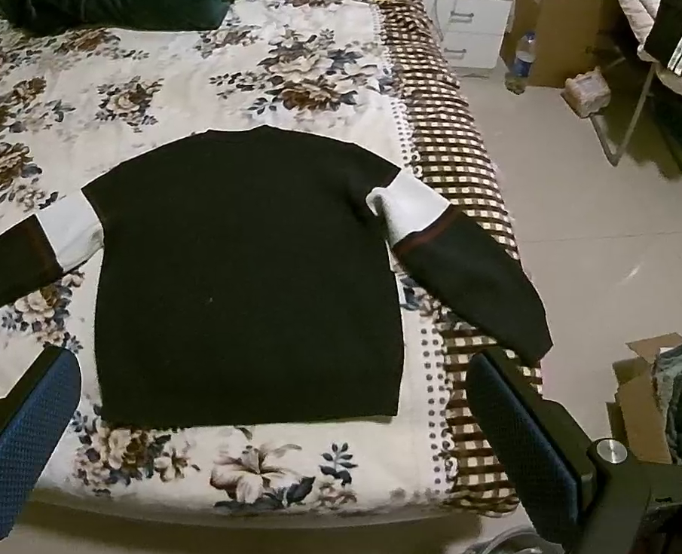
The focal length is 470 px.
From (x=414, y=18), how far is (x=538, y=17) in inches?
28.31

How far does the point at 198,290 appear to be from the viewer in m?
0.75

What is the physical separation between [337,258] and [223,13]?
976 mm

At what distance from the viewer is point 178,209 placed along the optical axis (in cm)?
83.0

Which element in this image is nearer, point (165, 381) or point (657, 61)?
point (165, 381)

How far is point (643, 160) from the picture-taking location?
1.76m

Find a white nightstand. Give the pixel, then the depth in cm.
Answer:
(471,14), 164.1 cm

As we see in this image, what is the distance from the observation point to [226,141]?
0.93 m

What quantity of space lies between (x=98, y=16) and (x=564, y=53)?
6.224 feet

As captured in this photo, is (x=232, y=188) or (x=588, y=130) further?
(x=588, y=130)

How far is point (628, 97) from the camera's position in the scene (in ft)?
6.11

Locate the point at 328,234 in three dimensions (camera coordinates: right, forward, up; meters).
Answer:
(-0.023, 0.820, 0.074)

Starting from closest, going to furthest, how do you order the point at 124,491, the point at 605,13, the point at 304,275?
the point at 124,491 → the point at 304,275 → the point at 605,13

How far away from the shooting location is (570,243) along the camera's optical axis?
150.9 cm

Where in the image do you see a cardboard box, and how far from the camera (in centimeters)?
[561,22], 160.4 centimeters

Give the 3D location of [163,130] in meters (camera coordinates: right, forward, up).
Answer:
(-0.406, 0.974, 0.333)

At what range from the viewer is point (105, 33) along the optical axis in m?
1.19

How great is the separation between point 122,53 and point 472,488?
1377 mm

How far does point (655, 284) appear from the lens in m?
1.43
